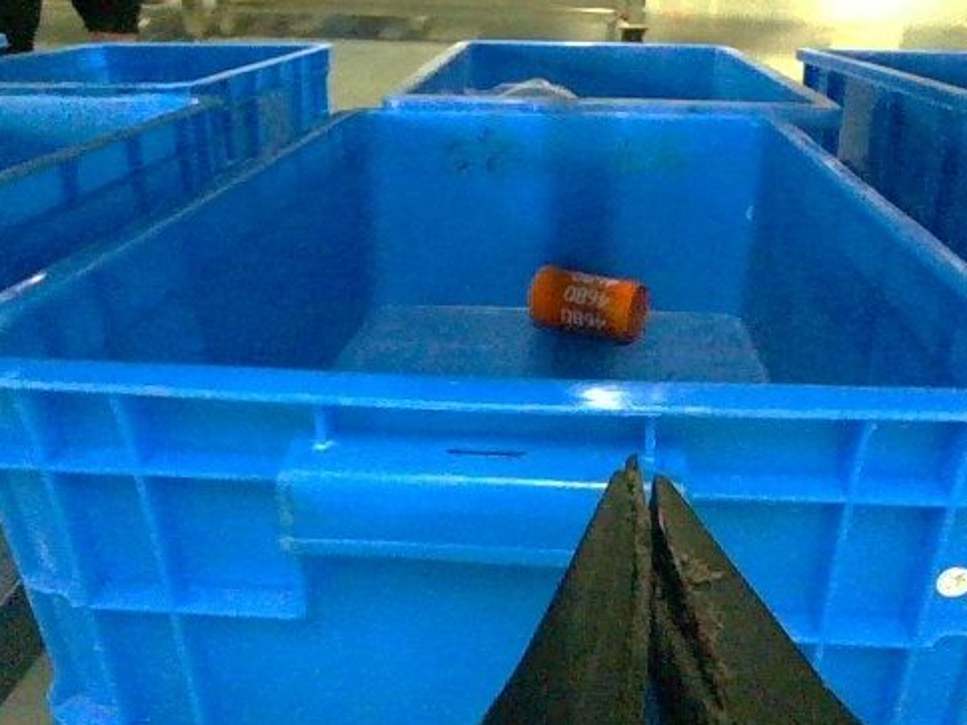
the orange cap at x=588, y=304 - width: 4.0 cm
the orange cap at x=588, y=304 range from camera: 57.0 cm
